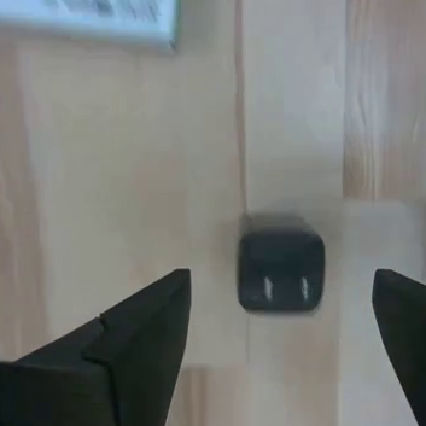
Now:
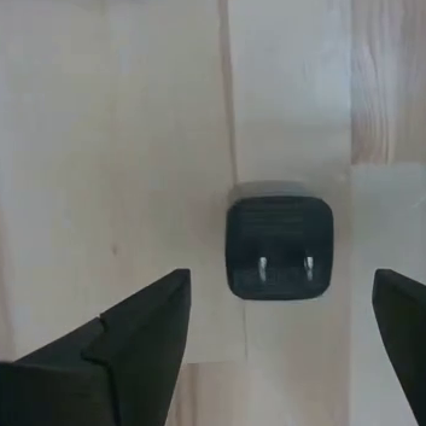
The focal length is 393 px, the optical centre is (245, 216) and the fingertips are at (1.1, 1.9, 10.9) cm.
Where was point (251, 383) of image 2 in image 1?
[252, 387]
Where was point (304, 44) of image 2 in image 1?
[306, 98]
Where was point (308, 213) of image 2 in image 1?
[305, 242]
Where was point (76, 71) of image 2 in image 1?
[115, 116]
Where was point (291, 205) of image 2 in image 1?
[292, 236]
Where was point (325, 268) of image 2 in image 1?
[318, 287]
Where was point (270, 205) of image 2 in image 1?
[274, 236]
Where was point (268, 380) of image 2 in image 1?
[267, 385]
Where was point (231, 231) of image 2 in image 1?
[241, 257]
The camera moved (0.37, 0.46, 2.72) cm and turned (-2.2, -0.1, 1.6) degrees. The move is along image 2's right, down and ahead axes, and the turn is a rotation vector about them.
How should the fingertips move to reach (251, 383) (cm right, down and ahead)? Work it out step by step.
In image 1: (252, 387)
Lens distortion: small
Without the rotation = (252, 387) rotated by (2.2, 0.1, -1.6) degrees = (257, 369)
Parallax in y = 369 - 383 = -14 px
Pixels from centre = 369 - 216 = 153 px
Depth = (focal length × move down - pixels from centre × move ahead) / parallax = (393 × 0.46 - 153 × 2.72) / (-14) = (180.78 - 416.16) / (-14) = -235.38 / (-14) = 16.8 cm
Right of the camera = (x - centre x) × depth / focal length = (251 - 245) × 16.8 / 393 = 0.3 cm
Down from the camera = (y - centre y) × depth / focal length = (383 - 216) × 16.8 / 393 = 7.1 cm
From the fingertips = (right, down, depth) - fingertips = (0.3, 7.1, 16.8) - (1.1, 1.9, 10.9) = (-0.8, 5.2, 5.9) cm
Between the fingers? no
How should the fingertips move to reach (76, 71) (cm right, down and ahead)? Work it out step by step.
In image 1: (115, 116)
Lens distortion: small
Without the rotation = (115, 116) rotated by (2.2, 0.1, -1.6) degrees = (111, 104)
Parallax in x = 111 - 76 = 35 px
Pixels from centre = 111 - 245 = -134 px
Depth = (focal length × move right - pixels from centre × move ahead) / parallax = (393 × 0.37 - (-134) × 2.72) / 35 = (145.41 - (-364.48)) / 35 = 509.89 / 35 = 14.6 cm
Right of the camera = (x - centre x) × depth / focal length = (76 - 245) × 14.6 / 393 = -6.3 cm
Down from the camera = (y - centre y) × depth / focal length = (71 - 216) × 14.6 / 393 = -5.4 cm
From the fingertips = (right, down, depth) - fingertips = (-6.3, -5.4, 14.6) - (1.1, 1.9, 10.9) = (-7.4, -7.3, 3.7) cm
Between the fingers? no
